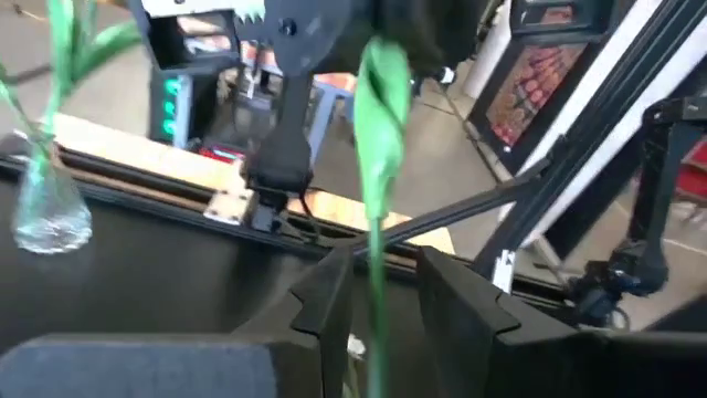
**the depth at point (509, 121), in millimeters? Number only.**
3203

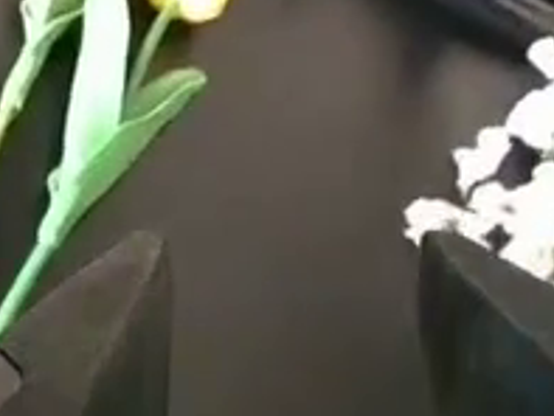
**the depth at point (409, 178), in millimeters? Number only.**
360

